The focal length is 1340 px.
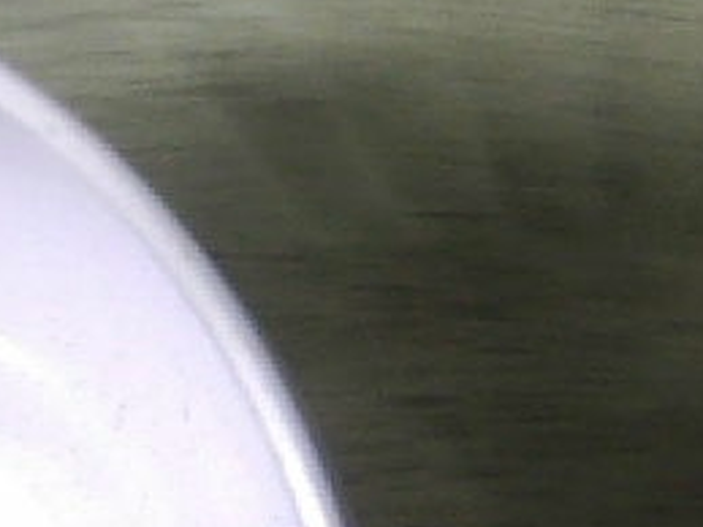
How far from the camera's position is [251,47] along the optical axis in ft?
0.777

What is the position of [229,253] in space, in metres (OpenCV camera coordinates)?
(-0.021, -0.002, 0.228)

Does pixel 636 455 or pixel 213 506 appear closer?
pixel 213 506

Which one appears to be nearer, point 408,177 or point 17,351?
point 17,351

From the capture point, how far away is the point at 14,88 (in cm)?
10.9

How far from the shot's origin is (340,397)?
21.8 cm

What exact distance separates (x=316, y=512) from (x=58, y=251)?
5.3 cm

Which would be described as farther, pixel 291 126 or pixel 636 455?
pixel 291 126

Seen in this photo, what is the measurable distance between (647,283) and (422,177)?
41 millimetres

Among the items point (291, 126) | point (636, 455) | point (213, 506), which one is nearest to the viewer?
point (213, 506)

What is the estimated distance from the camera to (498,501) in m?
0.211

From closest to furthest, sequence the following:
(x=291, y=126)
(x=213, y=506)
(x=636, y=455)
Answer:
(x=213, y=506) < (x=636, y=455) < (x=291, y=126)

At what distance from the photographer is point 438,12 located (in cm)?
23.0

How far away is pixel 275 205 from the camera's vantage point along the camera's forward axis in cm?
22.8

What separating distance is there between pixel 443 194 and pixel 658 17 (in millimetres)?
46

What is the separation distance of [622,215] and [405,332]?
4.0 centimetres

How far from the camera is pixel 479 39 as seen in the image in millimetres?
227

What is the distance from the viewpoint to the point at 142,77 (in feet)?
0.791

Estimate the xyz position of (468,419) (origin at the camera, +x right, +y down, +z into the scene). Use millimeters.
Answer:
(19, 25, 214)

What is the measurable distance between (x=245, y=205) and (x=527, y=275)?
0.164 ft

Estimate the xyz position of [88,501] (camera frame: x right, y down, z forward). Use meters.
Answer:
(-0.030, 0.027, 0.153)

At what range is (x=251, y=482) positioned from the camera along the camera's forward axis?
0.137 metres

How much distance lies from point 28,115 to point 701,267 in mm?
133
